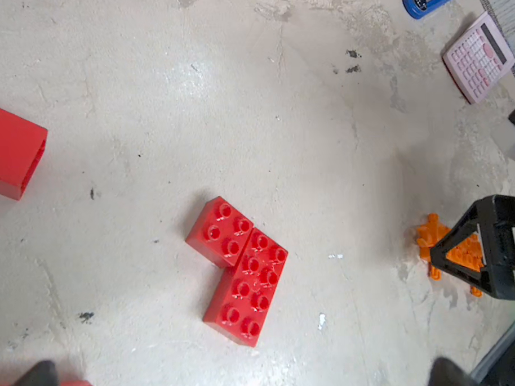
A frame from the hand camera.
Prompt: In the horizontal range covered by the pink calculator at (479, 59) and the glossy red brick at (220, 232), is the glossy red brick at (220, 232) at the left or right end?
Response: left

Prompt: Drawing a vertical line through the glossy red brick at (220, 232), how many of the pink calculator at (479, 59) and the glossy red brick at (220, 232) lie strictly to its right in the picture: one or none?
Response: one

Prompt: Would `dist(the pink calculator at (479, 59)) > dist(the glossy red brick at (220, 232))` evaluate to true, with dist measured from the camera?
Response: yes

